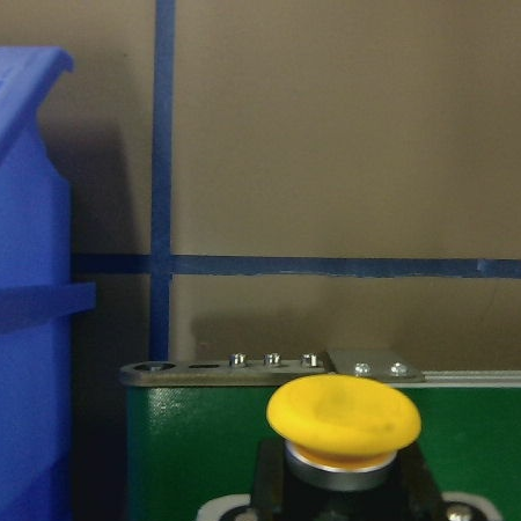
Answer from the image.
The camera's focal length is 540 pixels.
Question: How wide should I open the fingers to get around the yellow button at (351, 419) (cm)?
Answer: 4.1

